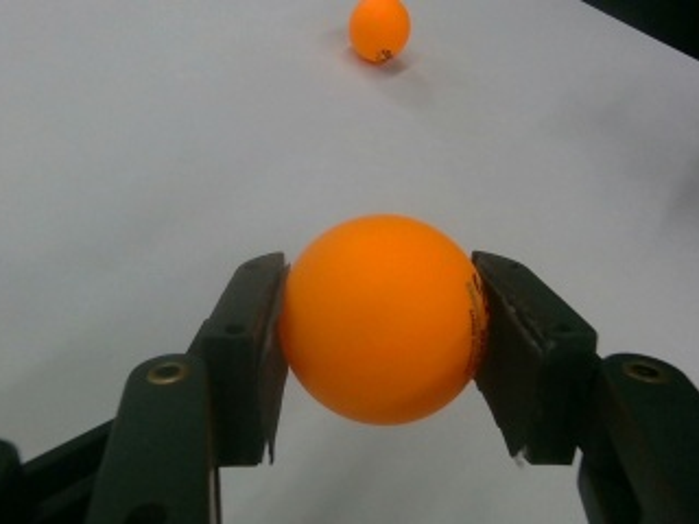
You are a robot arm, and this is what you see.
Give me the depth of the orange ball @ (381, 324).
(1) 6.7 inches
(2) 2.7 inches
(3) 1.7 inches
(4) 4.3 inches

2

To pick up the orange ball @ (381, 324), how wide is it across?
(1) 0.4 inches
(2) 0.2 inches
(3) 0.7 inches
(4) 1.3 inches

4

